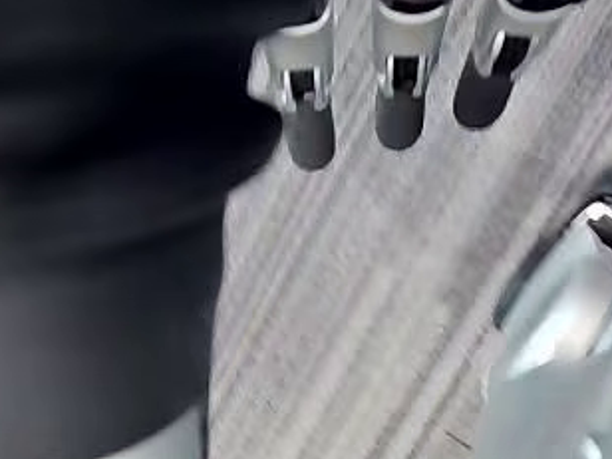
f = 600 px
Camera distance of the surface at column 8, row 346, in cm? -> 6.3
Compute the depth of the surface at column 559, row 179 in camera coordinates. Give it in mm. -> 619
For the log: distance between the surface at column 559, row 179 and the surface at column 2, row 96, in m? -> 0.635
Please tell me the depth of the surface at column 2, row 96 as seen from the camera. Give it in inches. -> 2.2
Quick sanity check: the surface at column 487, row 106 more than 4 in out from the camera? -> yes
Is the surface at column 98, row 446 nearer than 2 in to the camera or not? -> no
